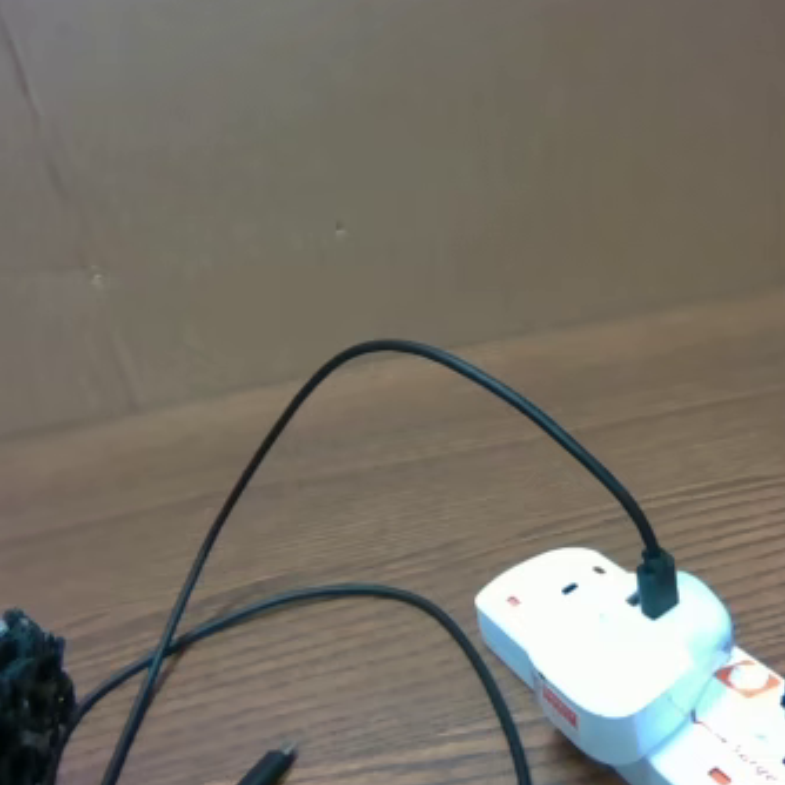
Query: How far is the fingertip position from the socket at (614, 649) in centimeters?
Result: 17.9 cm
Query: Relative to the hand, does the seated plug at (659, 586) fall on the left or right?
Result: right
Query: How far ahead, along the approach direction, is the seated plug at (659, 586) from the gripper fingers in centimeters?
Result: 13.6 cm
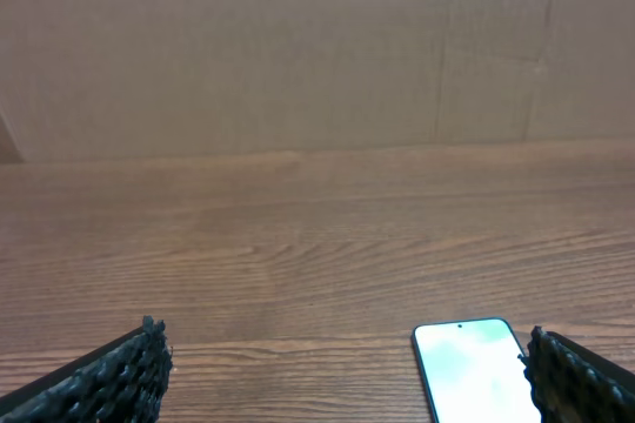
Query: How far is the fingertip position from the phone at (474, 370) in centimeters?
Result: 20.6 cm
